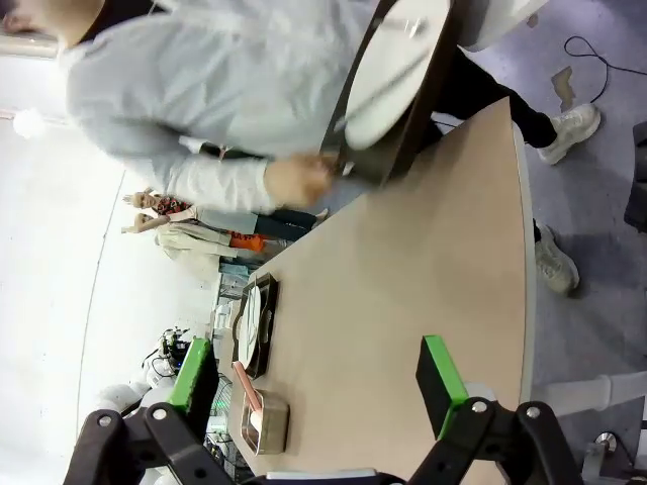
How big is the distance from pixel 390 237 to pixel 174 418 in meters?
0.412

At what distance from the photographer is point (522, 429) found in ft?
0.265

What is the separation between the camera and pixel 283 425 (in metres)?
0.645

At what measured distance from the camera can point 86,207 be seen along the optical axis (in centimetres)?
445.1

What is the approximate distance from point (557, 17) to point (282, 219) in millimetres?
2392

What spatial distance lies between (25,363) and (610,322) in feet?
19.425

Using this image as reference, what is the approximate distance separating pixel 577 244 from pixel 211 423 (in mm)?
2126

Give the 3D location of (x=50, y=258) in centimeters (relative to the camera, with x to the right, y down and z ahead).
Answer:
(-384.6, 15.2, 412.7)

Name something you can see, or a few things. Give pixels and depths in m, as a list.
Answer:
- bare table (425, 274): 0.388 m

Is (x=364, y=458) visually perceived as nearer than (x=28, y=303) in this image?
Yes

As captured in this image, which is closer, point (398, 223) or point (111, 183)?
point (398, 223)

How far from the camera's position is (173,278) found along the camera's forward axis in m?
4.819

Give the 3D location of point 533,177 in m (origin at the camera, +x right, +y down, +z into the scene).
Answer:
(0.797, -0.268, 1.237)

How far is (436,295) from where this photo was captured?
0.362 metres

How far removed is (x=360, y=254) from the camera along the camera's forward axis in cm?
54.5

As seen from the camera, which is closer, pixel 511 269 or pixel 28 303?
pixel 511 269

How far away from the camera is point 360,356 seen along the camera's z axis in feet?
1.552

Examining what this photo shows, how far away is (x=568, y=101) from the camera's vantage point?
110.2cm
